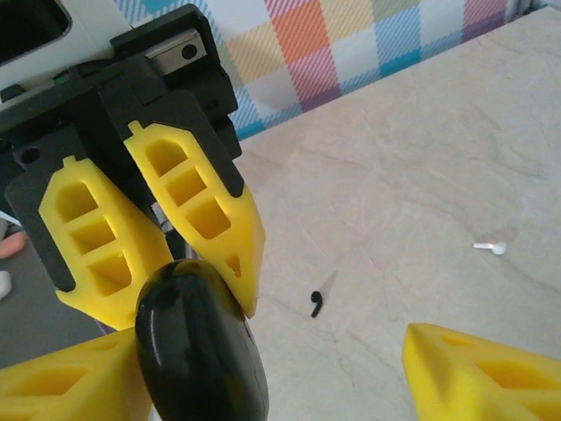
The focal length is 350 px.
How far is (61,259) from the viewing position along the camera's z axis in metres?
0.10

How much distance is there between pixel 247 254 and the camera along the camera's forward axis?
0.10m

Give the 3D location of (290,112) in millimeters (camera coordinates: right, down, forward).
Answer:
(20, -205, 738)

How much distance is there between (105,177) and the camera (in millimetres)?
106

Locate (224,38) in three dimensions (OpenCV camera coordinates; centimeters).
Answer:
(-9.6, -29.3, 59.5)

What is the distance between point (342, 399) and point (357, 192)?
27.8 centimetres

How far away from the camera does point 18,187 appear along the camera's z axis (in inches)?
3.93

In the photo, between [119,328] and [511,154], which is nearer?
[119,328]

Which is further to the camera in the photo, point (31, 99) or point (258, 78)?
point (258, 78)

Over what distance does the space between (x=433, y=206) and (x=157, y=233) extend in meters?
0.43

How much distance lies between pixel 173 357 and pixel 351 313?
37.5 centimetres

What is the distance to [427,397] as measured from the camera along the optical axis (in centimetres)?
8.1

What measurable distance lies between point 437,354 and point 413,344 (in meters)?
0.01

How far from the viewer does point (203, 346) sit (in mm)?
74

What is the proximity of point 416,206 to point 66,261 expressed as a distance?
17.78 inches

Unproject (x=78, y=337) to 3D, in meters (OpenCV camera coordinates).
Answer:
(-0.311, 0.196, 0.530)

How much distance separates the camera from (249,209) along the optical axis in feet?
0.34

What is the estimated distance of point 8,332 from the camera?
23.08 inches

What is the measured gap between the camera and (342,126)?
0.62 m

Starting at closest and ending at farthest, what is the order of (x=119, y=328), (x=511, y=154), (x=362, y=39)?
1. (x=119, y=328)
2. (x=511, y=154)
3. (x=362, y=39)

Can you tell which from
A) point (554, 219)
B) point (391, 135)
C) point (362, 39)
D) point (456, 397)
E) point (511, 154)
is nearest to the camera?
point (456, 397)

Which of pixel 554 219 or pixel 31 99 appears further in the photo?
pixel 554 219
